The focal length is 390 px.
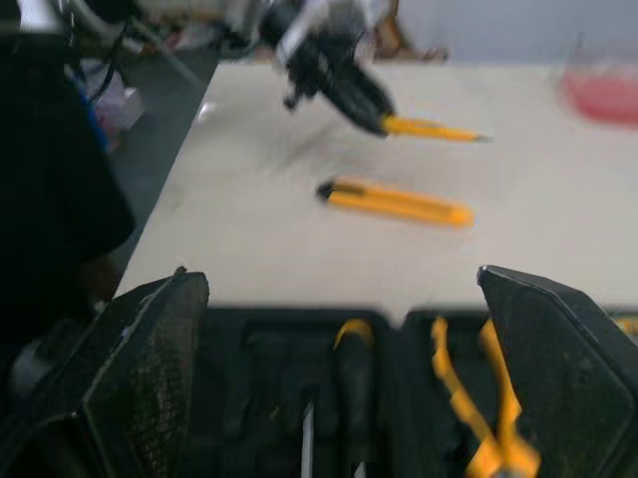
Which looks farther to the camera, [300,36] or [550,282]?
[300,36]

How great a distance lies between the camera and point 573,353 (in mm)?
64

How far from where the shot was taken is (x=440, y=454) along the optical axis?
7.95 inches

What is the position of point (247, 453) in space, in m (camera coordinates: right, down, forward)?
(-0.039, 0.117, 0.211)

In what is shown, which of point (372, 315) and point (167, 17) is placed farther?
point (167, 17)

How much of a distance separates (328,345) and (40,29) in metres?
0.318

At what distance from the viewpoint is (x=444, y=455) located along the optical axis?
20.2 centimetres

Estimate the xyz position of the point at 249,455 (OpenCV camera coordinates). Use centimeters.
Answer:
(-3.7, 11.8, 21.0)

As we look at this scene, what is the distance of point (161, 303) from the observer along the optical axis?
0.237 ft

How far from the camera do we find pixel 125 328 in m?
0.064

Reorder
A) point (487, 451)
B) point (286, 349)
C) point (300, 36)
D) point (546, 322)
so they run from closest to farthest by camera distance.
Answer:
1. point (546, 322)
2. point (487, 451)
3. point (286, 349)
4. point (300, 36)

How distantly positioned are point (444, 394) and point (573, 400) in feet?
0.581

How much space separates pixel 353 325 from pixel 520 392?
180 mm

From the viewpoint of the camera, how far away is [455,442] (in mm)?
207

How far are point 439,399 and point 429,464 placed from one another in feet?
0.120

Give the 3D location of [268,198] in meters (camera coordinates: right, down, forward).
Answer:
(-0.050, -0.039, 0.387)

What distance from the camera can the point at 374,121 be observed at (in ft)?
1.167

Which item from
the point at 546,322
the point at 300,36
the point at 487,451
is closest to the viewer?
the point at 546,322

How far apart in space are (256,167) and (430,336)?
26.2 centimetres

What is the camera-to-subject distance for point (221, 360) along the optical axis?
244 millimetres

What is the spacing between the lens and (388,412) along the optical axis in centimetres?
21.5

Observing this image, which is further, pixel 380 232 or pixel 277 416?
pixel 380 232

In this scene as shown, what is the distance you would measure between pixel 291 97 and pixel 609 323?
1.191 feet
